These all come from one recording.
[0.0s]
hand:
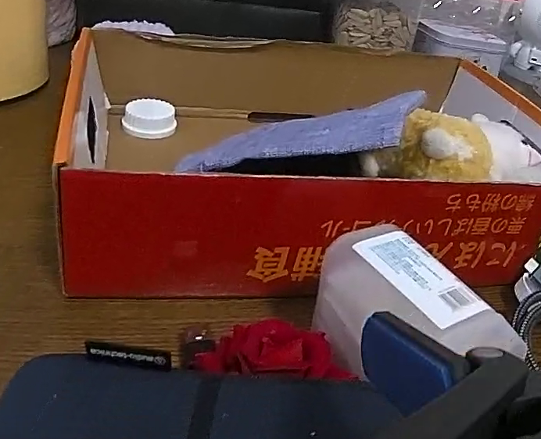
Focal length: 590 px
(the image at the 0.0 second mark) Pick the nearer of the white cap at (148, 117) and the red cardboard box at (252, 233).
the red cardboard box

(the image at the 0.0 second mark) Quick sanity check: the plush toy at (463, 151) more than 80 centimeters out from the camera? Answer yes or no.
no

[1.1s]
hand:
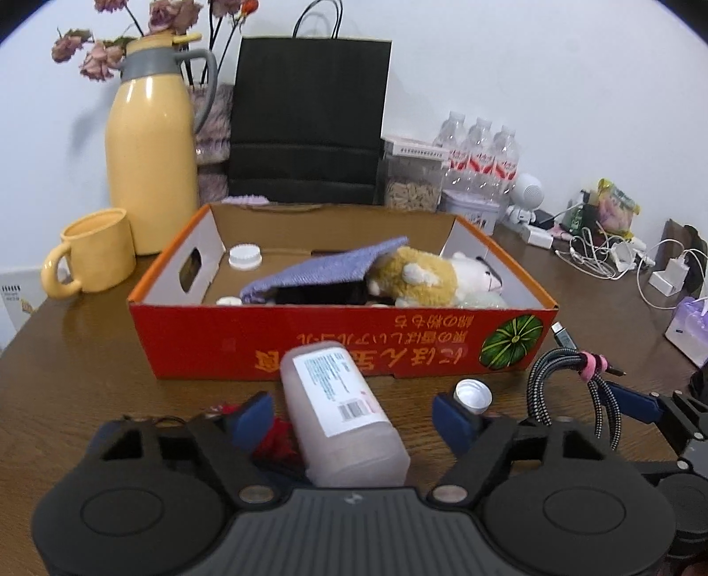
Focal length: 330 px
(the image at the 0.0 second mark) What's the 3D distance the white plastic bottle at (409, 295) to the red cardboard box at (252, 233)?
8.4 centimeters

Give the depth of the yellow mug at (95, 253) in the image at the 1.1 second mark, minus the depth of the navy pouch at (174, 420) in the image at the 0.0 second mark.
11.6 centimeters

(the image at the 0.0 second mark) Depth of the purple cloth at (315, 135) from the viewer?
33.9 centimeters

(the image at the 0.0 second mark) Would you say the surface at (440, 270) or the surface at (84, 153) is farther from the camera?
the surface at (84, 153)

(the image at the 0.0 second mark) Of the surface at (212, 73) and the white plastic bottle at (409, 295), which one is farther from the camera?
the surface at (212, 73)

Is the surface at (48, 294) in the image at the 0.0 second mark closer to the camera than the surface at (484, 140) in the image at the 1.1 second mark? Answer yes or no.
yes

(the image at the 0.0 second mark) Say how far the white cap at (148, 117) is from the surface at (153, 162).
4.4 centimeters

